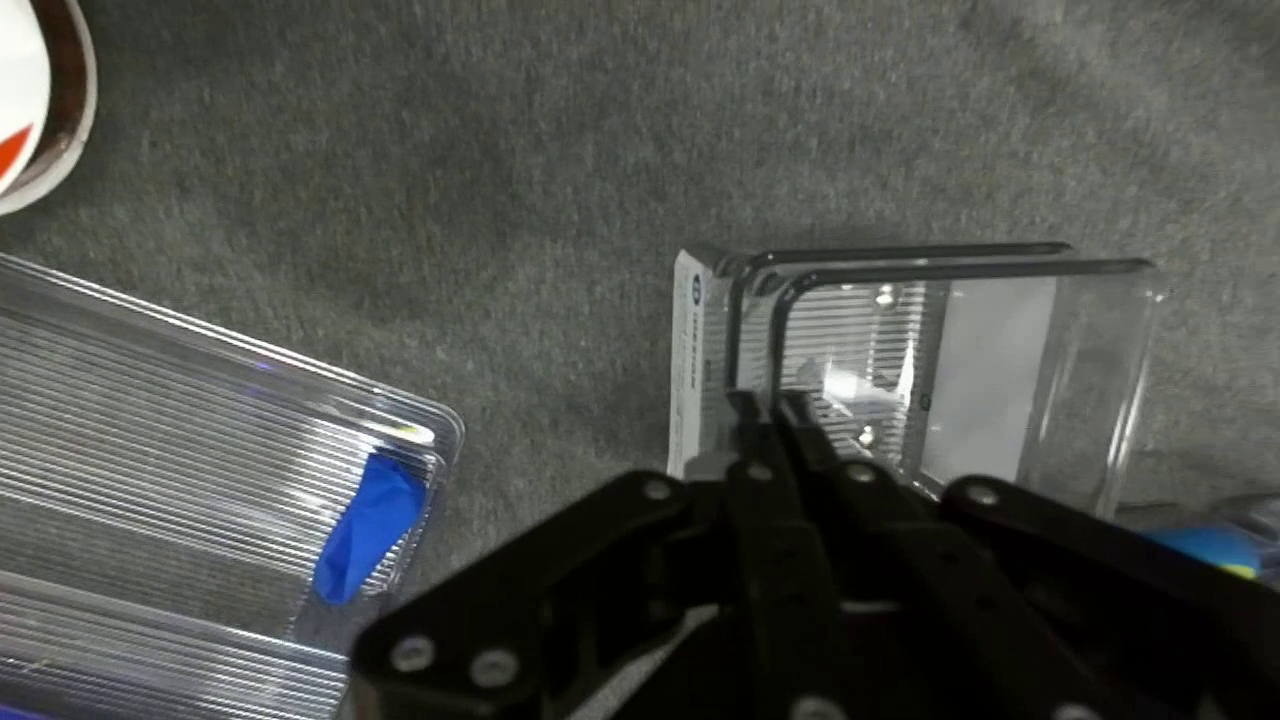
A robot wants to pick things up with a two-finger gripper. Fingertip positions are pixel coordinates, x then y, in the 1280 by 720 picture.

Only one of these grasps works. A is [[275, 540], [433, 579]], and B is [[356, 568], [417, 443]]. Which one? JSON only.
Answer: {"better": "A", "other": "finger_hits_object"}

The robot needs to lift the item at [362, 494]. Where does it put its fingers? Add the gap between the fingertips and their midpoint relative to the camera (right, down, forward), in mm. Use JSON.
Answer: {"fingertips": [[307, 508], [434, 559]], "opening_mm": 50, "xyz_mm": [-100, 64, 275]}

